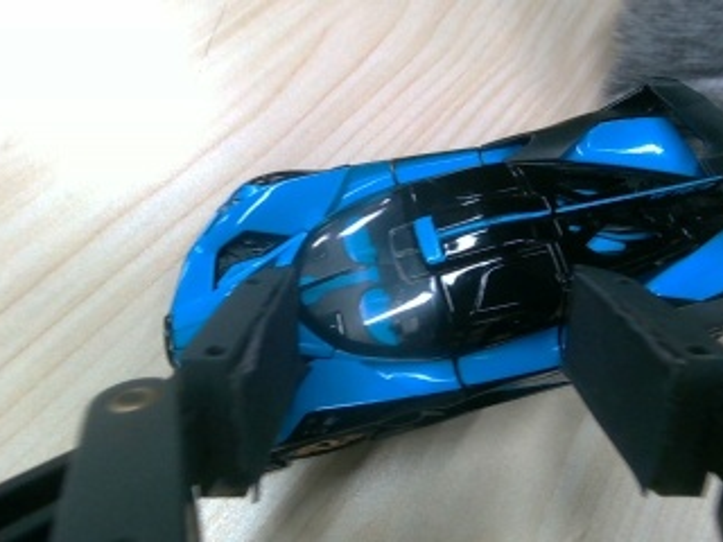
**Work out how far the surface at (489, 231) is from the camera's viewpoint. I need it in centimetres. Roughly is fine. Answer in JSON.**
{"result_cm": 9}

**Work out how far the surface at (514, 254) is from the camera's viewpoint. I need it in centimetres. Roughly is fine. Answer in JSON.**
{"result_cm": 9}

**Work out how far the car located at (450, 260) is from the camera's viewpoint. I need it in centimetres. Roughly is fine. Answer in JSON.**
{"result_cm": 9}

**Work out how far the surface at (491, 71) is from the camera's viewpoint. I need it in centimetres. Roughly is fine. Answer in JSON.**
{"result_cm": 18}

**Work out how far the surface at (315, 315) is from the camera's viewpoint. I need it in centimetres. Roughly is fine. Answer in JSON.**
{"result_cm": 10}

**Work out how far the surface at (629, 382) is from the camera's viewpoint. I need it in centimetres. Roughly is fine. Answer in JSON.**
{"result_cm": 7}

